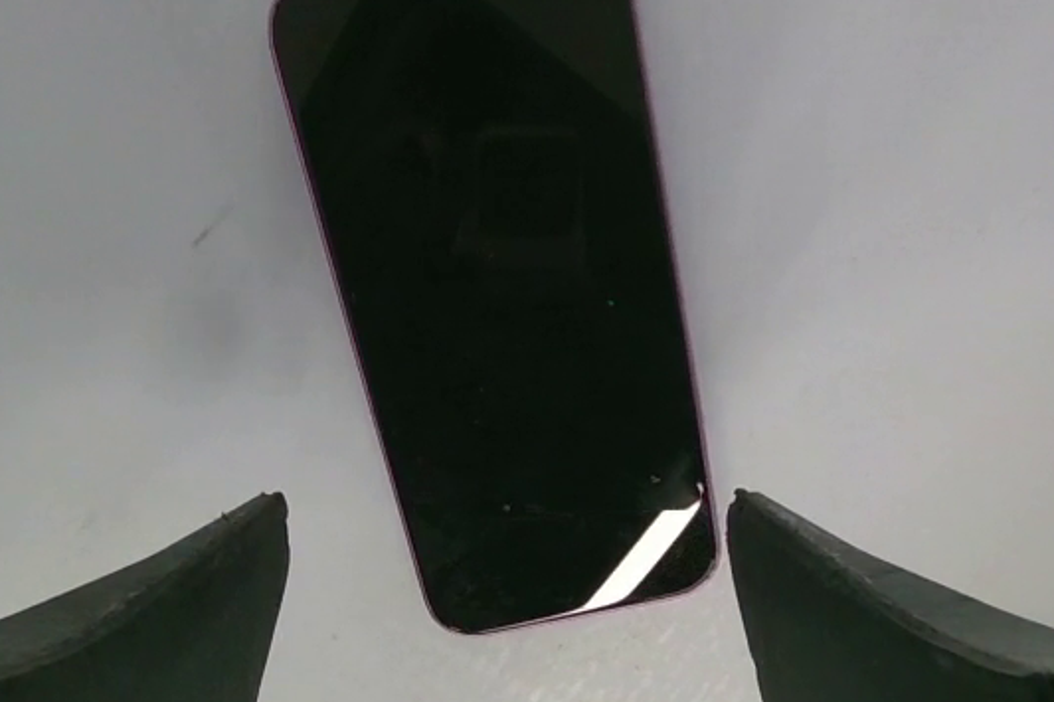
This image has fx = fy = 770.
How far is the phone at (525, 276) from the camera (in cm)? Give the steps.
Actual span ≈ 7.0 cm
Endpoints: (344, 311), (670, 248)
Apparent span = √((670 − 344)² + (311 − 248)²) = 332 px
Distance from the camera = focal length × actual span / apparent span = 770 × 7.0 / 332 = 16.2 cm
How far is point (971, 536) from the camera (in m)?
0.181
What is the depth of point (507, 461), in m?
0.170
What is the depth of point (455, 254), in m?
0.158
